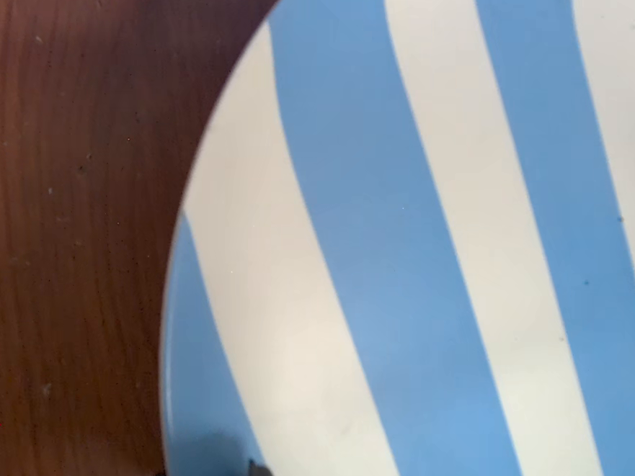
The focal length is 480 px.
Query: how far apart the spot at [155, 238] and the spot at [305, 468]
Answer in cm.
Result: Best guess: 6.5 cm.
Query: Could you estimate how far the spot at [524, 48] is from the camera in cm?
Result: Maybe 14.4 cm.
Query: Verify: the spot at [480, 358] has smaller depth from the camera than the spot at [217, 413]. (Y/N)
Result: N
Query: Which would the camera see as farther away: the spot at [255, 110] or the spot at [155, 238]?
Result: The spot at [155, 238] is more distant.
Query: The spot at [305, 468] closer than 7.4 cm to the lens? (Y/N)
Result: N
